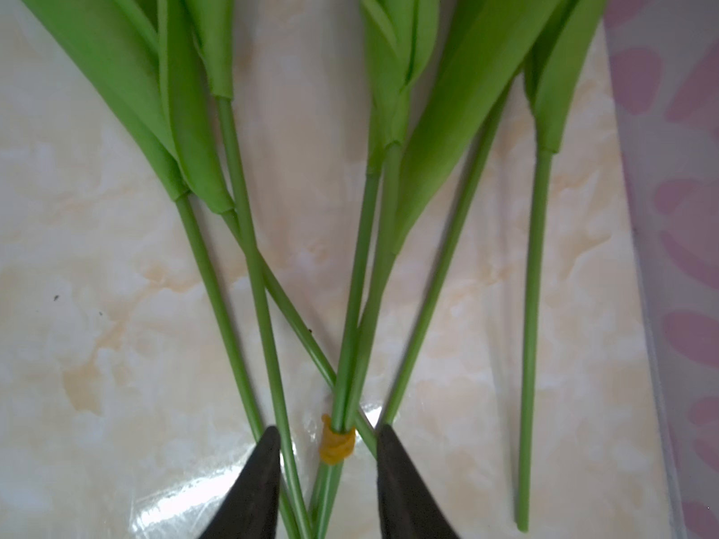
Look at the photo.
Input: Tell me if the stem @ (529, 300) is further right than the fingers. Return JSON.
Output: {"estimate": true}
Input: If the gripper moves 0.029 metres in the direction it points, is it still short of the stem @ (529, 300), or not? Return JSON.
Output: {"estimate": true}
